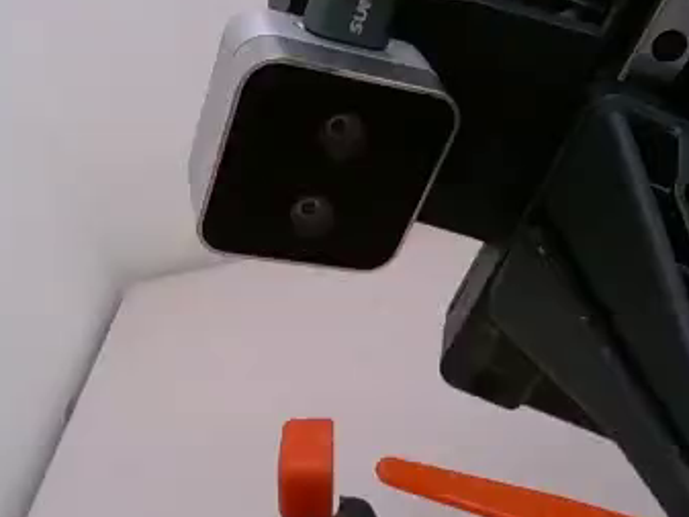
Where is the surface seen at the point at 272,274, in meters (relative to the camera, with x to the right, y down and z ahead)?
(-0.081, 0.018, 0.897)

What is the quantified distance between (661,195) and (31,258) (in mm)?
705

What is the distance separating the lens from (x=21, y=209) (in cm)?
74.3

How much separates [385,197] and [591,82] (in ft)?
0.154

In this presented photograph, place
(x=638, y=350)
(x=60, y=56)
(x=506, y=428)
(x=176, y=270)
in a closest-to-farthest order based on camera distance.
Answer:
(x=638, y=350), (x=506, y=428), (x=60, y=56), (x=176, y=270)

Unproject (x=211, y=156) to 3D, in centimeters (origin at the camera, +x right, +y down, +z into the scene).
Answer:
(-2.4, -1.8, 14.3)

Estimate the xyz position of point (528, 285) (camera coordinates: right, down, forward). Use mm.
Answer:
(33, 5, 145)

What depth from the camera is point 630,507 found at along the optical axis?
48.3 centimetres

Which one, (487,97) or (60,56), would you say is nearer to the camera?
(487,97)

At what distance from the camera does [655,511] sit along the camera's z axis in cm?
47.6

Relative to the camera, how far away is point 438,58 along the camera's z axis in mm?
155

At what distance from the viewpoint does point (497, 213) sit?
173mm

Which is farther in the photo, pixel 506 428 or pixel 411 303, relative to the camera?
pixel 411 303

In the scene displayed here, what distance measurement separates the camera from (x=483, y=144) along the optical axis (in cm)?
16.5

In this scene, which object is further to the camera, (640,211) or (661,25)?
(661,25)

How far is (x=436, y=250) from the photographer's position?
861 millimetres

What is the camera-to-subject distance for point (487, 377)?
171 millimetres

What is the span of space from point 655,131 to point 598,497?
0.418m

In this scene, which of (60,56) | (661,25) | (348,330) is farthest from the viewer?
(60,56)

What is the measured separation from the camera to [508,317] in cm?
15.1

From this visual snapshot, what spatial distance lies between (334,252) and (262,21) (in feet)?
0.149

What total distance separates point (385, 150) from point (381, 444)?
47.0 cm

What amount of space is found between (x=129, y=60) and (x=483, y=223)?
2.424 ft
